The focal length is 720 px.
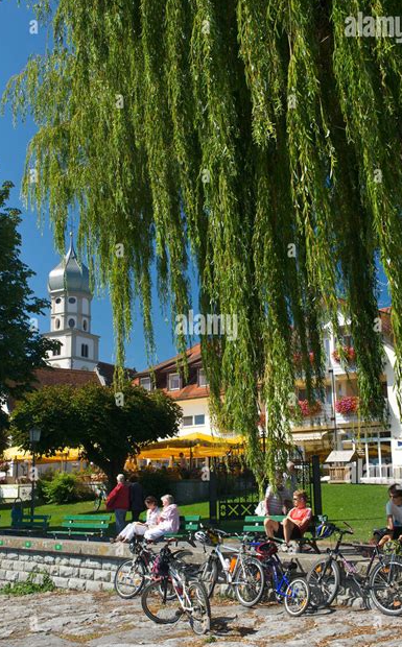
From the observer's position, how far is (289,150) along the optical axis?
5821mm

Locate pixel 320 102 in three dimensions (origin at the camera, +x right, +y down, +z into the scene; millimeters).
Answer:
(969, -1796, 5890)

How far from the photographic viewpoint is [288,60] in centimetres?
639

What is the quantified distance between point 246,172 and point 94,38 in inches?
107

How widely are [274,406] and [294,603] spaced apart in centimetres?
366

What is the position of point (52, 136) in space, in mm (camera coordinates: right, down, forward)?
(-1914, -2417, 9355)

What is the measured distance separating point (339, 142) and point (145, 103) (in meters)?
2.02

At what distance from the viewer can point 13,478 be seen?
186ft

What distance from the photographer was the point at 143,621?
8924 mm

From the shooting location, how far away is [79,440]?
104 feet

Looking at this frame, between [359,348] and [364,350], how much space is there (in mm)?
105

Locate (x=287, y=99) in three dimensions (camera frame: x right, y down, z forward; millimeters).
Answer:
(705, -1820, 5889)

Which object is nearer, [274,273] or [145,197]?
[274,273]

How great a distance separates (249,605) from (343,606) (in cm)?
128

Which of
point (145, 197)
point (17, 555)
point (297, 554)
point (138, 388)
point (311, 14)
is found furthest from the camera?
point (138, 388)

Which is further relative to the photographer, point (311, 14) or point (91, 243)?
point (91, 243)

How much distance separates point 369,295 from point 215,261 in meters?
1.74

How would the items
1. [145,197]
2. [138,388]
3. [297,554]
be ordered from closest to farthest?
[145,197] → [297,554] → [138,388]

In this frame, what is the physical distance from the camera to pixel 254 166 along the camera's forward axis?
6.45 metres

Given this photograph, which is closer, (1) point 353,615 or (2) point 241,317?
(2) point 241,317

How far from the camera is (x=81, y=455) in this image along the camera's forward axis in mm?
34163

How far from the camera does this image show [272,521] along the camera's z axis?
10.8 metres

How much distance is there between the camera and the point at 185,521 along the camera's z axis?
46.7ft
